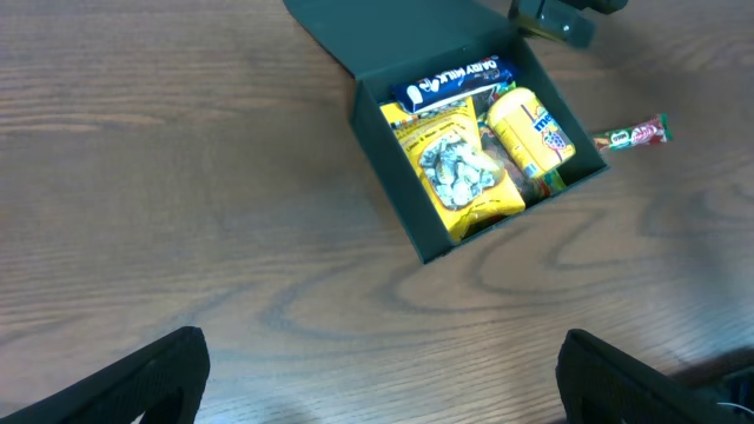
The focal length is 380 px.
How far away does the container at (379, 159) sit from the point where this was shot, in cm?
39.7
